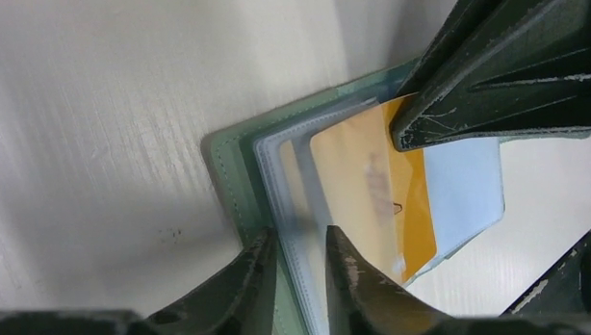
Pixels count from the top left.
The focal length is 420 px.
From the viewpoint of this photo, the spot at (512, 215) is 0.254 metres away.
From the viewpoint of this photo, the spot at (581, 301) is 0.329 metres away.
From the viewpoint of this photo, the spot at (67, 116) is 0.116 metres away.
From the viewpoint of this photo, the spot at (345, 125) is 0.157 metres away.
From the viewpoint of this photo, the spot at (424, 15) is 0.190 metres away.
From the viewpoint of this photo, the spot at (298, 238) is 0.153 metres away.
